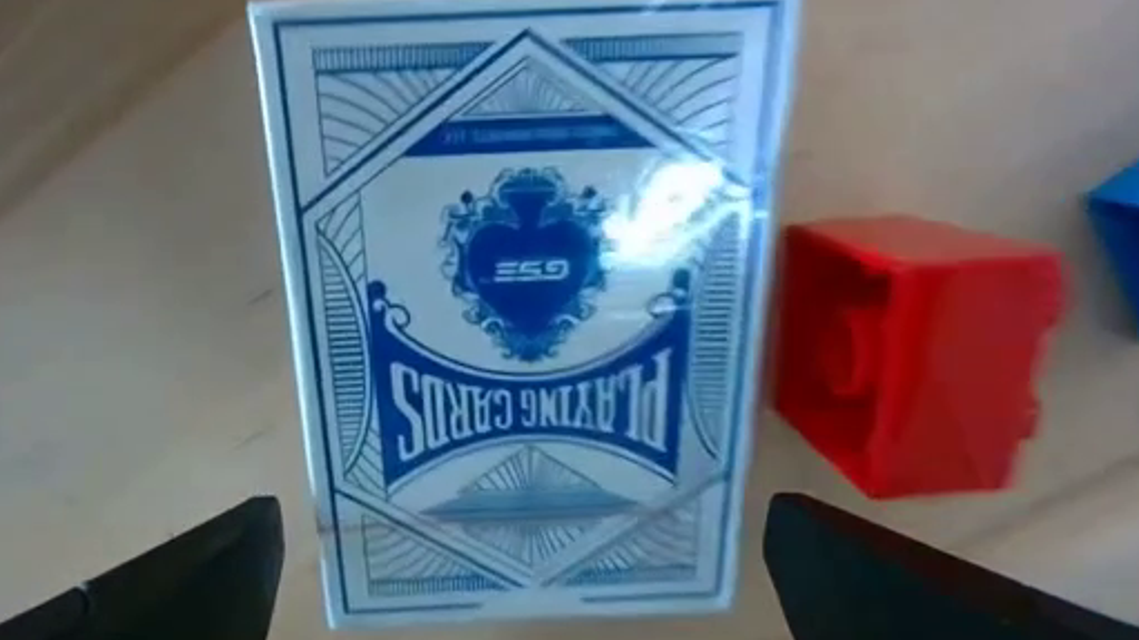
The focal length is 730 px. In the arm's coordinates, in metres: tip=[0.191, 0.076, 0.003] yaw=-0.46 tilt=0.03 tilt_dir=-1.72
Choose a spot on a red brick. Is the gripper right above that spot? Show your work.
Red brick: pixel (917, 353)
Going straight down, the gripper lands at: (531, 523)
Offset right in the image: about 0.045 m
Offset up in the image: about 0.030 m
Image right, in the arm's axes = (cos(yaw), sin(yaw)) = (cos(-0.46), sin(-0.46)) = (0.896, -0.444)
Image up, in the arm's axes = (-sin(yaw), cos(yaw)) = (0.444, 0.896)
Move = offset right * image right + offset up * image up = 0.045 * (0.896, -0.444) + 0.030 * (0.444, 0.896) = (0.054, 0.007) m
Target = tip + move = (0.191, 0.076) + (0.054, 0.007) = (0.245, 0.083) m
Distance to move = sqrt(0.054^2 + 0.007^2) = 0.054 m
Lined up (within 0.02 m)? 0.054 >= 0.02, so no
